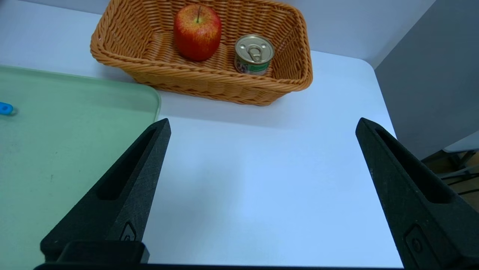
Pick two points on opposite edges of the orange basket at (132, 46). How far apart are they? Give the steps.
Physical size ≈ 29.5 cm
Opposite edges: (91, 52), (310, 52)
Size in the image = 310 − 91 = 219 px
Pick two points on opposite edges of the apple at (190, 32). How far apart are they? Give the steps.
Physical size ≈ 7.3 cm
Opposite edges: (173, 32), (220, 32)
Size in the image = 220 − 173 = 47 px
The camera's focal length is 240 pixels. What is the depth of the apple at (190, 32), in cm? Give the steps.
Depth = focal length × physical size / size in the image = 240 × 7.3 / 47 = 37.3 cm
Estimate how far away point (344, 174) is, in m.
0.37
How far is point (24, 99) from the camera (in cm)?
33.9
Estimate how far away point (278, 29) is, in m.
0.44
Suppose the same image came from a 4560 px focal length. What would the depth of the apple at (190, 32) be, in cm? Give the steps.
Depth = focal length × physical size / size in the image = 4560 × 7.3 / 47 = 708.3 cm
